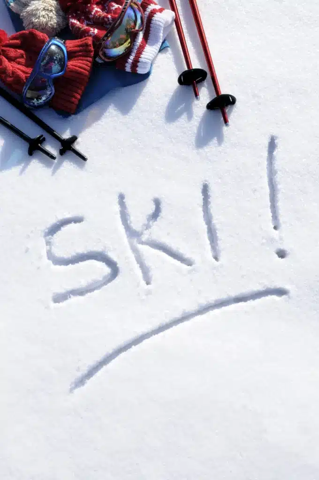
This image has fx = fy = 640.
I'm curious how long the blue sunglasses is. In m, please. 0.17
